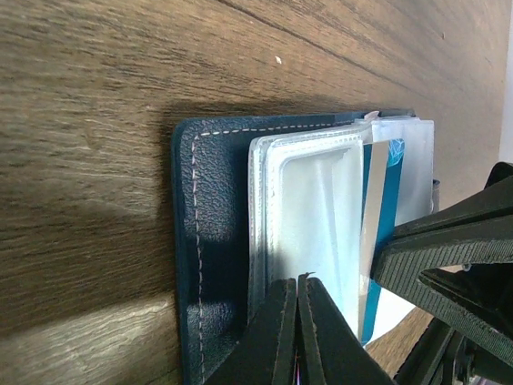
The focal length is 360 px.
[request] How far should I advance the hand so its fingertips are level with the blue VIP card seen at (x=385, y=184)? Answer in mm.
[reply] It's 40 mm.
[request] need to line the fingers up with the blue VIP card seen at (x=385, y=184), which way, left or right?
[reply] It's right for the blue VIP card seen at (x=385, y=184).
